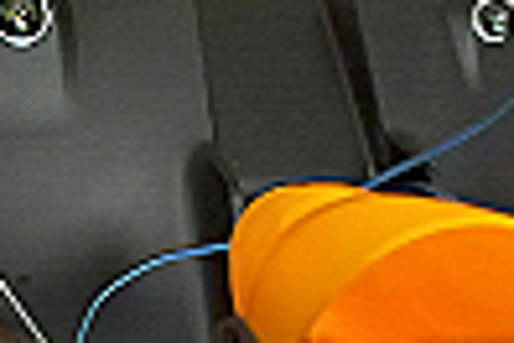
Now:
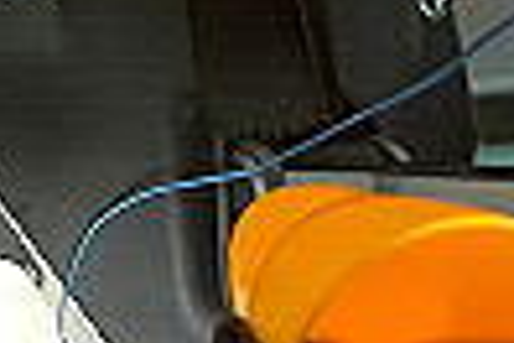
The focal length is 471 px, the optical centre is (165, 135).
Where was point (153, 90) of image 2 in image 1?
[165, 145]
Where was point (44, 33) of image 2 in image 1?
[46, 91]
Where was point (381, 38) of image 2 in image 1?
[431, 71]
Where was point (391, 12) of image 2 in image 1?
[441, 41]
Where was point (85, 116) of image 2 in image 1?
[91, 177]
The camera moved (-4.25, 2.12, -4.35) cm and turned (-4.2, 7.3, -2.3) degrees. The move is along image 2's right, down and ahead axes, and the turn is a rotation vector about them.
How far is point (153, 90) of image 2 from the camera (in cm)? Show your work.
Match in image 1: (165, 145)
Lens distortion: small
With the camera's turn undone = (165, 145) rotated by (4.2, -7.3, 2.3) degrees = (105, 109)
Parallax in x = 105 - 153 = -48 px
Pixels from centre = 105 - 165 = -60 px
Depth = (focal length × move right - pixels from centre × move ahead) / parallax = (471 × (-4.25) - (-60) × (-4.35)) / (-48) = (-2001.75 - 261) / (-48) = -2262.75 / (-48) = 47.1 cm
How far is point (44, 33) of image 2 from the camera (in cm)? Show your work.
Match in image 1: (46, 91)
Lens distortion: small
With the camera's turn undone = (46, 91) rotated by (4.2, -7.3, 2.3) degrees = (-19, 47)
Parallax in x = -19 - 44 = -63 px
Pixels from centre = -19 - 165 = -184 px
Depth = (focal length × move right - pixels from centre × move ahead) / parallax = (471 × (-4.25) - (-184) × (-4.35)) / (-63) = (-2001.75 - 800.4) / (-63) = -2802.15 / (-63) = 44.5 cm
